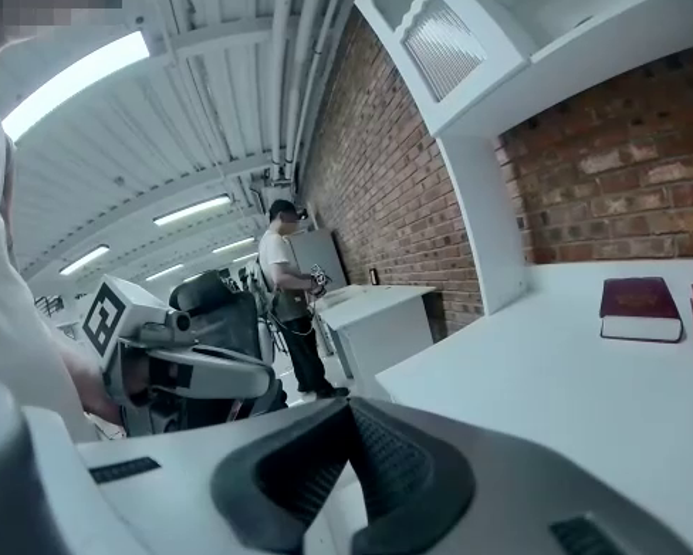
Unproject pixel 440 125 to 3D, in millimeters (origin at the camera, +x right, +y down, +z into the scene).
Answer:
(234, -383, 456)

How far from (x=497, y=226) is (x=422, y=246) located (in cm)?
65.8

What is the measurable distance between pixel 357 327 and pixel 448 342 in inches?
24.18

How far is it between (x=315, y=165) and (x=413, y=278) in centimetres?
194.6

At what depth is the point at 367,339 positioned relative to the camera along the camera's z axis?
3.510 ft

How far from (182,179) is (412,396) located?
3.692m

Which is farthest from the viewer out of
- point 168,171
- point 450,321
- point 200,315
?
point 168,171

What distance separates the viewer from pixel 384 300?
1236 mm

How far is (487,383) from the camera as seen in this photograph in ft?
0.954

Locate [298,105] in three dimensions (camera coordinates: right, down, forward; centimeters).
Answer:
(-44.0, -160.3, 170.3)

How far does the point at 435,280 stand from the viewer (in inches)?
46.76

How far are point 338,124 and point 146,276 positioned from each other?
4219mm

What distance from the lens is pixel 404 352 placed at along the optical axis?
1.134 meters

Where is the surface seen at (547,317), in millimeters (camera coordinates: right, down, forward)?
(479, 88, 396)

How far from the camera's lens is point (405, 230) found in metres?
1.300

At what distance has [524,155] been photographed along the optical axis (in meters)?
0.527

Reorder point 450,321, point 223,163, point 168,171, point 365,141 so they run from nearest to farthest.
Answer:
point 450,321, point 365,141, point 168,171, point 223,163

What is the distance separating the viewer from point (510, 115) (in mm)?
413

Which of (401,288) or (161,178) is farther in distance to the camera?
(161,178)

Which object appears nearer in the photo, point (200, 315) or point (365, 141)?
point (200, 315)

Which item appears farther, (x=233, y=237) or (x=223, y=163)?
(x=233, y=237)

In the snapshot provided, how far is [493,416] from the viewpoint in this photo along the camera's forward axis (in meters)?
0.225

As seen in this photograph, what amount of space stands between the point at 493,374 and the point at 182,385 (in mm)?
428
